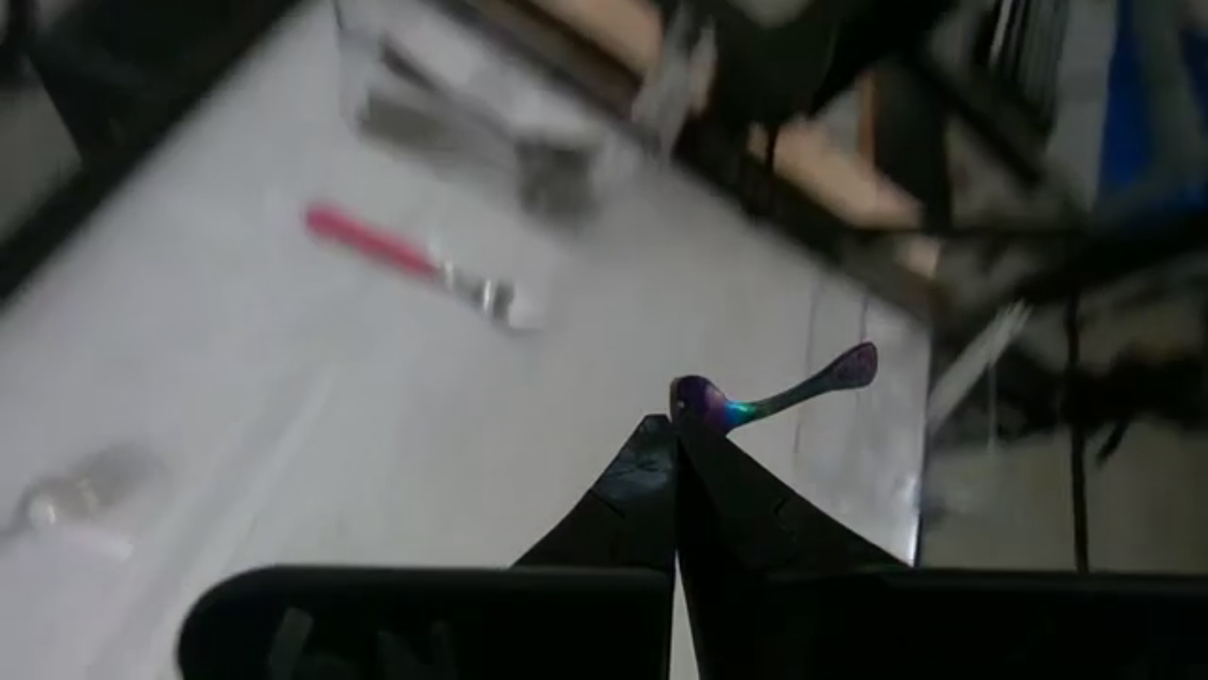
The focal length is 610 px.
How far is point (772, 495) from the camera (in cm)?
7.4
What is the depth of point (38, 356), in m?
0.350
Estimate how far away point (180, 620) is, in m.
0.340
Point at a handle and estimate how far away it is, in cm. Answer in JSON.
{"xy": [329, 223], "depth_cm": 44.3}
